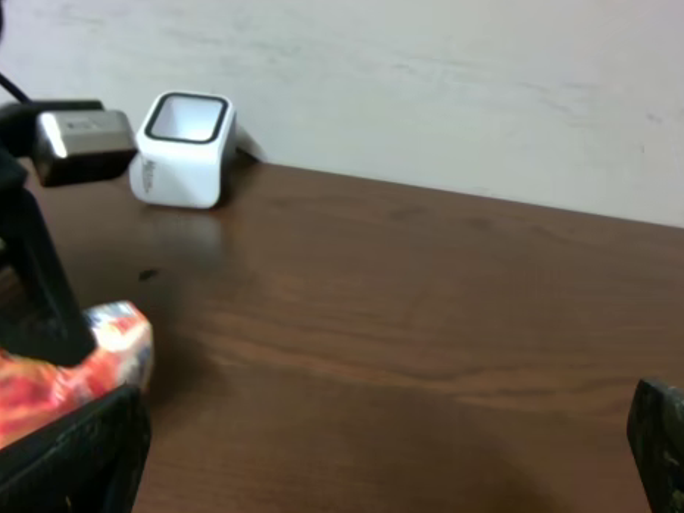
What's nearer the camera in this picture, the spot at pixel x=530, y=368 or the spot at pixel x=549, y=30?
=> The spot at pixel x=530, y=368 is the nearer one.
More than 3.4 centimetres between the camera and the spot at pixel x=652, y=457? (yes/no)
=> Yes.
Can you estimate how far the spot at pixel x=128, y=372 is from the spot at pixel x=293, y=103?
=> Just about 41.6 centimetres.
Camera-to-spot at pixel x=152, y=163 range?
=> 47.3 centimetres or so.
